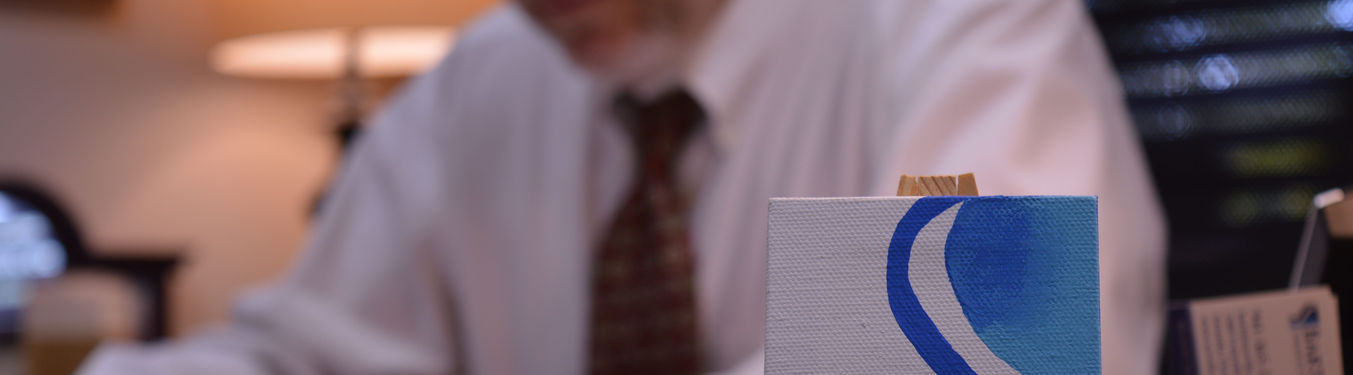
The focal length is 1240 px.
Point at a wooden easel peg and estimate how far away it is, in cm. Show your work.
Position in the image: (938, 186)
Edge pixels: (897, 186), (976, 184)
Size in pixels = √((976 - 897)² + (186 - 184)²) = 79 px
Actual size ≈ 2.0 cm
Depth = focal length · actual size / size in pixels = 1240 · 2.0 / 79 = 31.4 cm
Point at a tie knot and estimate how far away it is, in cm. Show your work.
Position in the image: (659, 125)
Edge pixels: (633, 140), (698, 103)
Size in pixels = √((698 - 633)² + (140 - 103)²) = 75 px
Actual size ≈ 4.2 cm
Depth = focal length · actual size / size in pixels = 1240 · 4.2 / 75 = 69.4 cm
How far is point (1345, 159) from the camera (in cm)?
92.0
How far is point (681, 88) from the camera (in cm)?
70.5
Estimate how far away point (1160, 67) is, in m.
0.971
